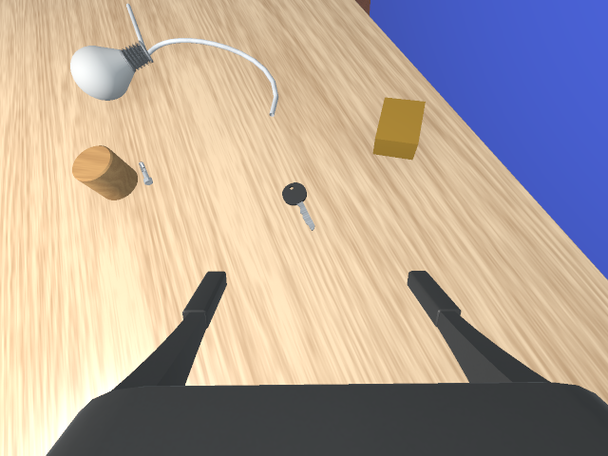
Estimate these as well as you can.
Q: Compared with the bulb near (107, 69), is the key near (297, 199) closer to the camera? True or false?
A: True.
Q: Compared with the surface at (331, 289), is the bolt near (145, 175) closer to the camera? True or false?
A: False.
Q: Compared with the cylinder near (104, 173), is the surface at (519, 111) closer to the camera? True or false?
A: False.
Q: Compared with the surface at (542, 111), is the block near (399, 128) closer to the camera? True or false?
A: True.
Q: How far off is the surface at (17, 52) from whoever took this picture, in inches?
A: 17.1 inches.
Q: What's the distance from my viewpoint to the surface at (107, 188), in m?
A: 0.286 meters.
